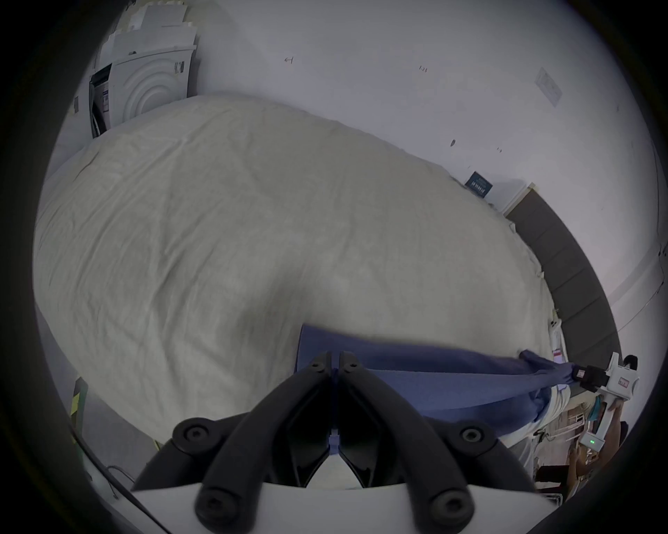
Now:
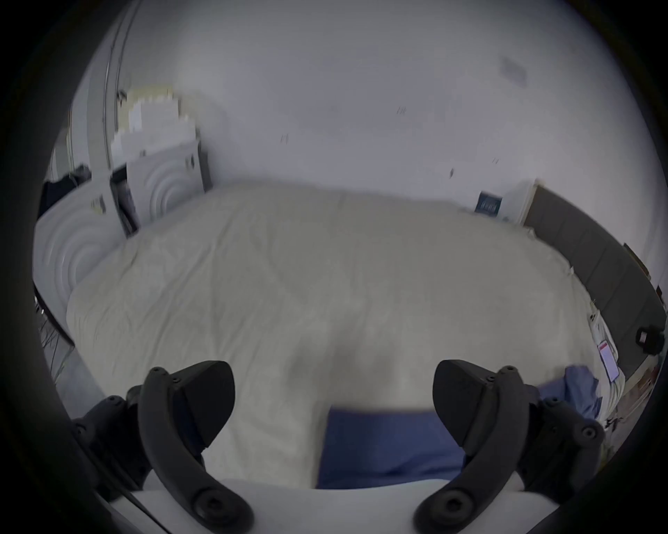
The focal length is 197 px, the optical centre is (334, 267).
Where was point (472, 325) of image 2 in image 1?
[453, 280]
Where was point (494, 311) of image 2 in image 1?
[472, 275]
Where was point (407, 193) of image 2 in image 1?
[400, 146]
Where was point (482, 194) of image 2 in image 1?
[475, 174]
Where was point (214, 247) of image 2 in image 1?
[185, 143]
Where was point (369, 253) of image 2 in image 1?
[358, 179]
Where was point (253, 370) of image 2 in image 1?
[202, 277]
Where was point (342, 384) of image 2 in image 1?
[314, 308]
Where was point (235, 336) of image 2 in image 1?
[187, 233]
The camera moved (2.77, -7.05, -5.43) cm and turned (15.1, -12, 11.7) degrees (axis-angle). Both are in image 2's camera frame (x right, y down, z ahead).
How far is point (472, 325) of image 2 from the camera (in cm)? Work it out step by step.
Match in image 1: (453, 280)
Lens distortion: too large to triangulate
Depth ≈ 34.6 cm
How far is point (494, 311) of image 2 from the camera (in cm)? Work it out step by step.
Match in image 1: (472, 275)
Lens distortion: too large to triangulate
Depth ≈ 36.9 cm
